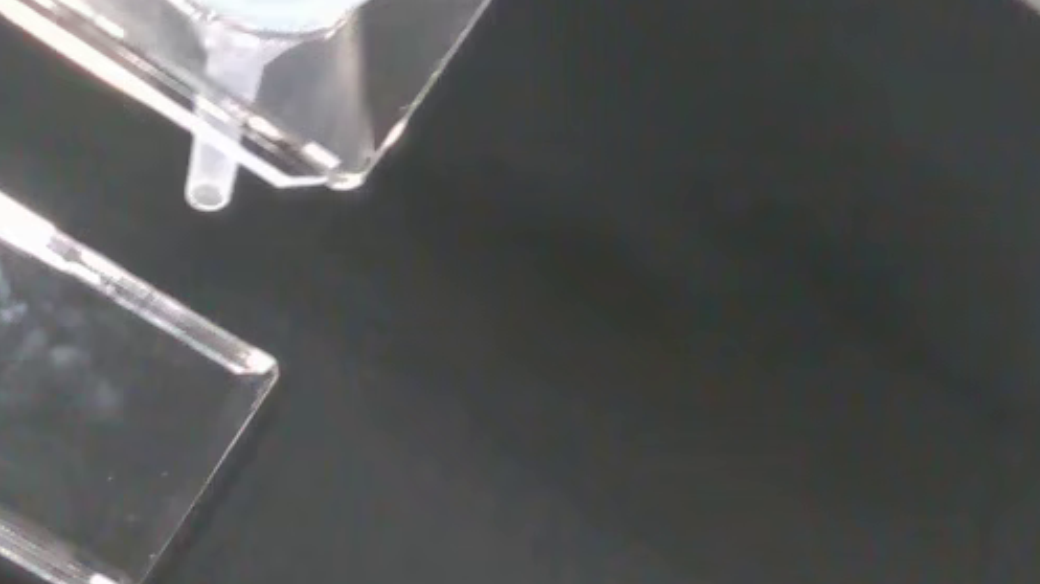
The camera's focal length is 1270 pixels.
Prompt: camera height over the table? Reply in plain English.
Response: The camera is at 36.1 cm.

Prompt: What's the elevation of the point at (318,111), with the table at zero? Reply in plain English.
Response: Its height is 19.0 cm.

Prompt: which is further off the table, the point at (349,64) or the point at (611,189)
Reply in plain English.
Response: The point at (349,64) is higher.

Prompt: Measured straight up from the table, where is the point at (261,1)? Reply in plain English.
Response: Its height is 20.3 cm.

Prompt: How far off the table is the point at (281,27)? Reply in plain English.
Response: Its height is 19.5 cm.

